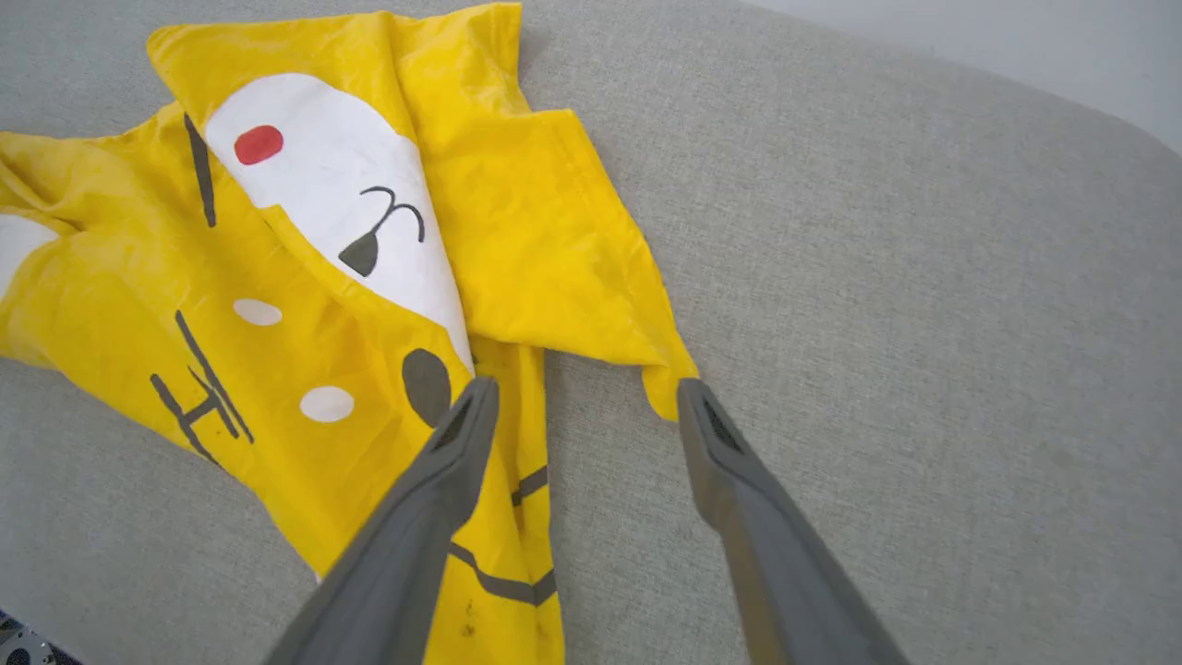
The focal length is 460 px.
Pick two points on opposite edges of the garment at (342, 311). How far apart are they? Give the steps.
True size ≈ 23.5 cm
Opposite edges: (227, 471), (515, 71)
Size in the image = √((515 - 227)² + (471 - 71)²) = 493 px
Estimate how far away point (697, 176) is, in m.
0.240
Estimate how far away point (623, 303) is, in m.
0.188
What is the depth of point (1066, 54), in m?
0.362
